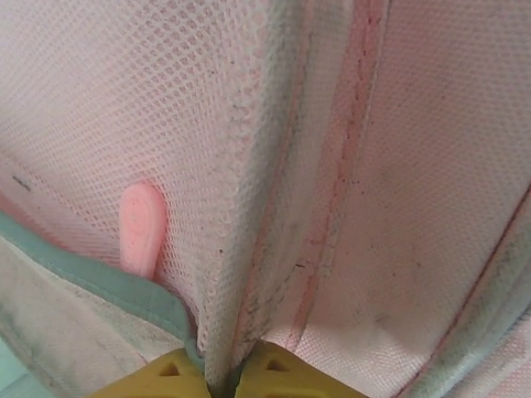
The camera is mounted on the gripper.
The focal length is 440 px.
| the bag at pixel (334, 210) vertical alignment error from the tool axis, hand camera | 24 millimetres up |
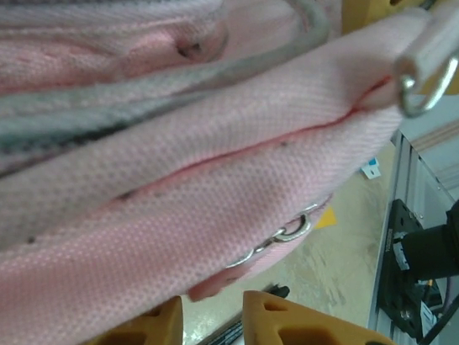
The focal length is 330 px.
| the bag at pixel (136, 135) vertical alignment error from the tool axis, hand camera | 55 millimetres up |
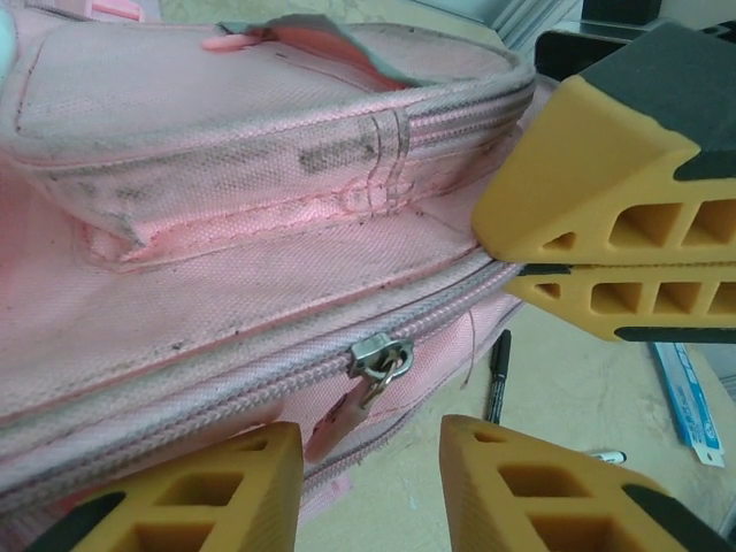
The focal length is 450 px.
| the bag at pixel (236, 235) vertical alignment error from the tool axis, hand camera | 39 millimetres up |
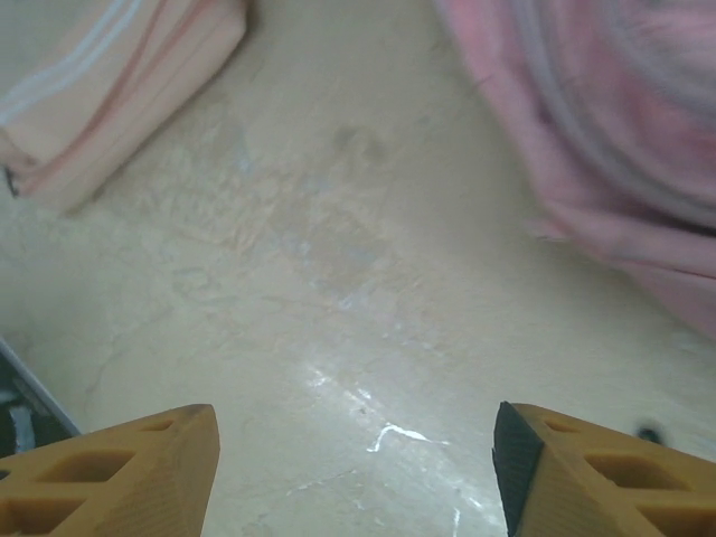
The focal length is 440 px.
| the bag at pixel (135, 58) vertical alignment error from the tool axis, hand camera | 65 millimetres up |
